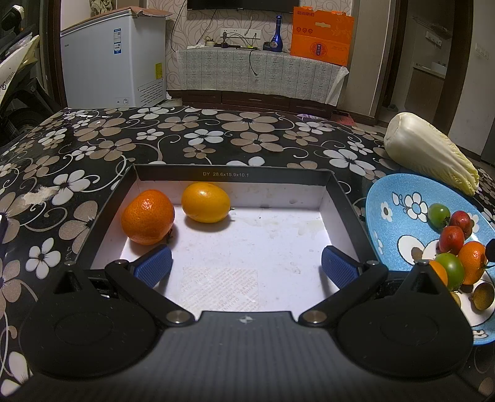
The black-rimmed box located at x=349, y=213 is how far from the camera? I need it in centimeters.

Looks like 15.5 cm.

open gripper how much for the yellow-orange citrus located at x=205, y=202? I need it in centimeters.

3.8 cm wide.

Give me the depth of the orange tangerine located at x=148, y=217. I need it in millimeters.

143 mm, roughly.

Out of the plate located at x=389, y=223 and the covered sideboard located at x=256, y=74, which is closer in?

Should be the plate.

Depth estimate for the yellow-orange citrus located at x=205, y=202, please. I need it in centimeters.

Looks like 16.8 cm.

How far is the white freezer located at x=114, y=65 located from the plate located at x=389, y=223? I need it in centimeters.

Just about 180.9 cm.

